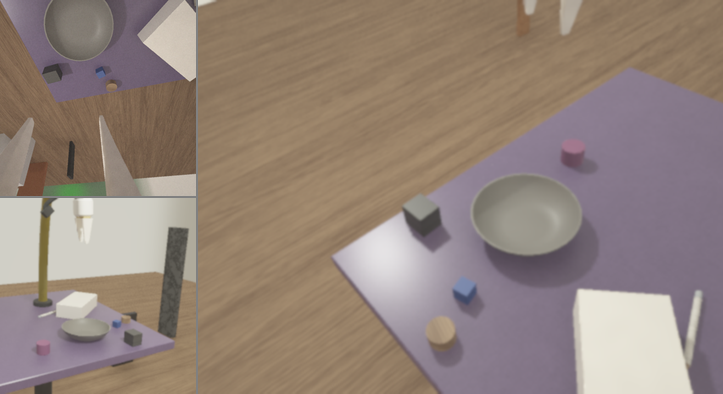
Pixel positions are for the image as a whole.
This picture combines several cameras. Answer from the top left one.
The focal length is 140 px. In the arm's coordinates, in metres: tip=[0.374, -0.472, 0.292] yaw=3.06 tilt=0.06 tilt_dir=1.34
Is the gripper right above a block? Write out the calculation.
Block: pixel (52, 73)
Spot straight below the gripper: (77, 18)
Gap right in the picture ≈ -0.085 m
Gap up in the picture ≈ -0.142 m
Picture right, in the arm's axes = (cos(yaw), sin(yaw)) = (cos(3.06), sin(3.06)) = (-0.997, 0.082)
Picture up, in the arm's axes = (-sin(yaw), cos(yaw)) = (-0.082, -0.997)
Move = gap right × picture right + gap up × picture up = -0.085 × (-0.997, 0.082) + (-0.142) × (-0.082, -0.997) = (0.096, 0.135) m
Target = tip + move = (0.374, -0.472) + (0.096, 0.135) = (0.470, -0.337) m
Length of the move = √(0.096² + 0.135²) = 0.166 m
Lined up (within 0.02 m)? 0.166 ≥ 0.02, so no
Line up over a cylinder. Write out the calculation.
Cylinder: pixel (111, 85)
Spot straight below the gripper: (77, 18)
Gap right in the picture ≈ 0.106 m
Gap up in the picture ≈ -0.211 m
Picture right, in the arm's axes = (cos(yaw), sin(yaw)) = (cos(3.06), sin(3.06)) = (-0.997, 0.082)
Picture up, in the arm's axes = (-sin(yaw), cos(yaw)) = (-0.082, -0.997)
Move = gap right × picture right + gap up × picture up = 0.106 × (-0.997, 0.082) + (-0.211) × (-0.082, -0.997) = (-0.088, 0.219) m
Target = tip + move = (0.374, -0.472) + (-0.088, 0.219) = (0.286, -0.253) m
Length of the move = √((-0.088)² + 0.219²) = 0.236 m
Lined up before moving (within 0.02 m)? 0.236 ≥ 0.02, so no
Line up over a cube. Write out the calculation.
Cube: pixel (100, 72)
Spot straight below the gripper: (77, 18)
Gap right in the picture ≈ 0.065 m
Gap up in the picture ≈ -0.154 m
Picture right, in the arm's axes = (cos(yaw), sin(yaw)) = (cos(3.06), sin(3.06)) = (-0.997, 0.082)
Picture up, in the arm's axes = (-sin(yaw), cos(yaw)) = (-0.082, -0.997)
Move = gap right × picture right + gap up × picture up = 0.065 × (-0.997, 0.082) + (-0.154) × (-0.082, -0.997) = (-0.052, 0.159) m
Target = tip + move = (0.374, -0.472) + (-0.052, 0.159) = (0.322, -0.313) m
Length of the move = √((-0.052)² + 0.159²) = 0.167 m
Lined up before moving (within 0.02 m)? 0.167 ≥ 0.02, so no
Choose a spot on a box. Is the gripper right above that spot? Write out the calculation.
Box: pixel (181, 39)
Spot straight below the gripper: (77, 18)
Gap right in the picture ≈ 0.256 m
Gap up in the picture ≈ -0.042 m
Picture right, in the arm's axes = (cos(yaw), sin(yaw)) = (cos(3.06), sin(3.06)) = (-0.997, 0.082)
Picture up, in the arm's axes = (-sin(yaw), cos(yaw)) = (-0.082, -0.997)
Move = gap right × picture right + gap up × picture up = 0.256 × (-0.997, 0.082) + (-0.042) × (-0.082, -0.997) = (-0.252, 0.063) m
Target = tip + move = (0.374, -0.472) + (-0.252, 0.063) = (0.122, -0.409) m
Length of the move = √((-0.252)² + 0.063²) = 0.260 m
Lined up (within 0.02 m)? 0.260 ≥ 0.02, so no
